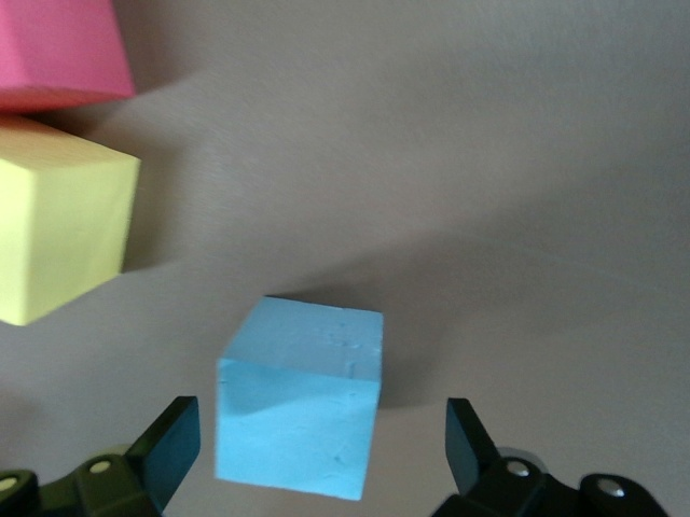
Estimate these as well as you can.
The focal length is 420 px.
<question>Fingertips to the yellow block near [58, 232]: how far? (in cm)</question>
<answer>approximately 12.4 cm</answer>
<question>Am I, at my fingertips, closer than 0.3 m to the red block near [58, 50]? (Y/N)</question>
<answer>Y</answer>
